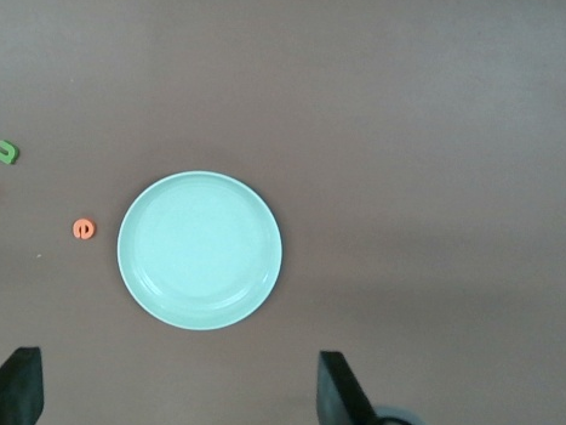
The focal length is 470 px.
Give me the range from the camera to the blue plate @ (200, 243). In millimetres, please.
=> Roughly 585 millimetres.
So if I just push forward from here, do I pass within 40 millimetres of the blue plate @ (200, 243)? Reply YES or NO.
=> NO
